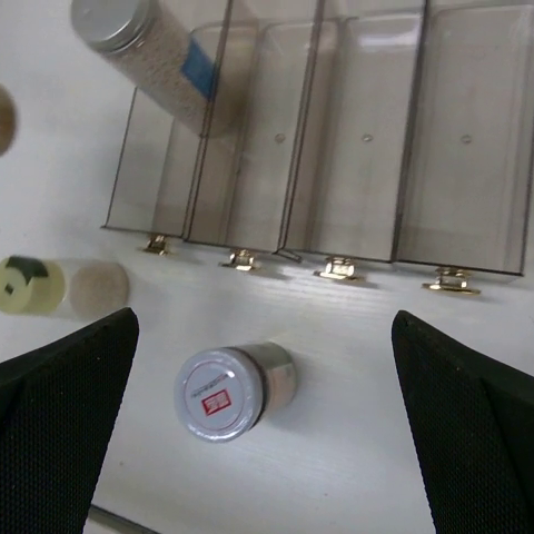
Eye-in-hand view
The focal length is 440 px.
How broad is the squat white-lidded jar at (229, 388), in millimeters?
56mm
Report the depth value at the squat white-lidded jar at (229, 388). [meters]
0.286m
